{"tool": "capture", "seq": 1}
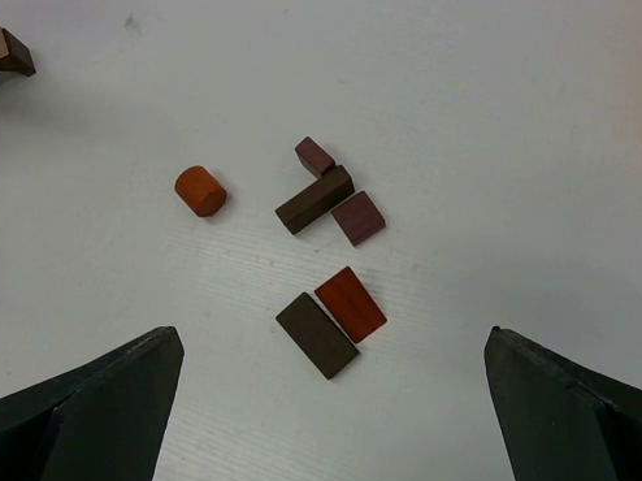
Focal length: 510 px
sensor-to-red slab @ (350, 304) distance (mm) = 355
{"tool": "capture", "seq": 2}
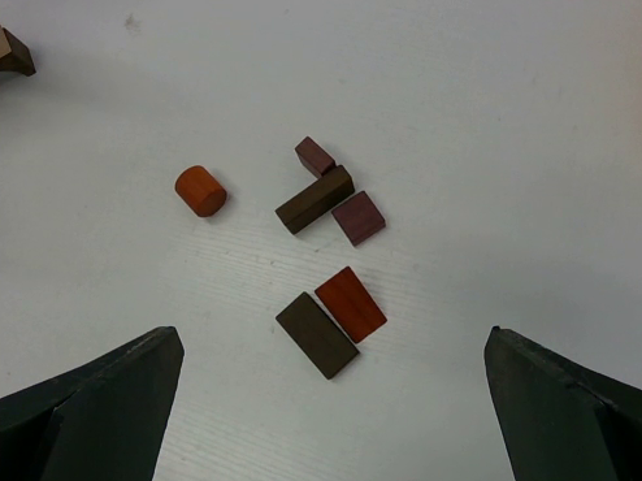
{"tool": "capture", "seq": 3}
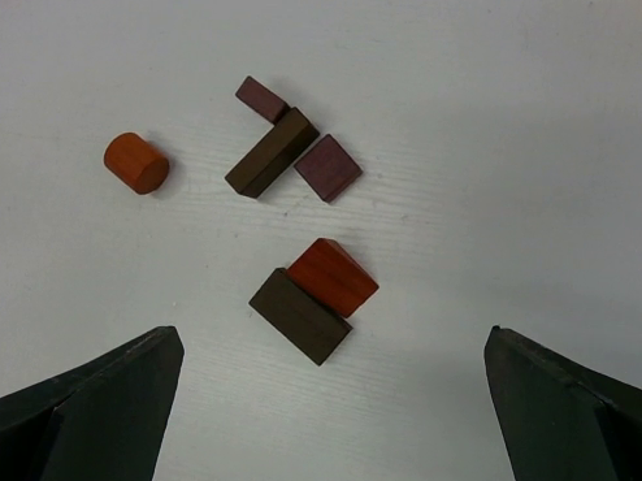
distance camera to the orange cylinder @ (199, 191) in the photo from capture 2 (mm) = 382
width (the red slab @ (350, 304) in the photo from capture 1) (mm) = 31
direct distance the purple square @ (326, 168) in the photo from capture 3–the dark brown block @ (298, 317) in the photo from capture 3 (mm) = 91
